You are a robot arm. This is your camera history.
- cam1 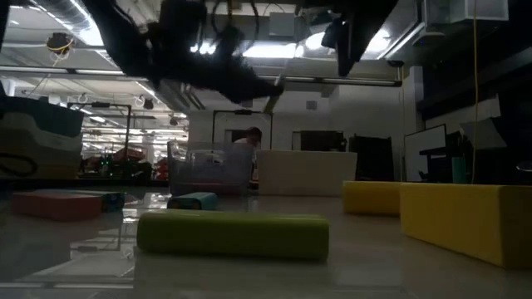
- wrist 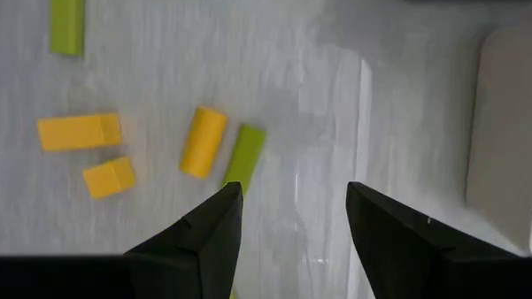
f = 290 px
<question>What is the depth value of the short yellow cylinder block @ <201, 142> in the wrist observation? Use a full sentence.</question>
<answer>The range from the camera to the short yellow cylinder block @ <201, 142> in the wrist observation is 25.3 cm.</answer>
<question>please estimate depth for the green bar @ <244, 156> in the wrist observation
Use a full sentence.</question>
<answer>The z-distance from the camera to the green bar @ <244, 156> in the wrist observation is 26.9 cm.</answer>
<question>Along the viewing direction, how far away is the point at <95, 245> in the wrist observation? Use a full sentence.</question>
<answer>The camera is separated from the point at <95, 245> in the wrist observation by 30.8 cm.</answer>
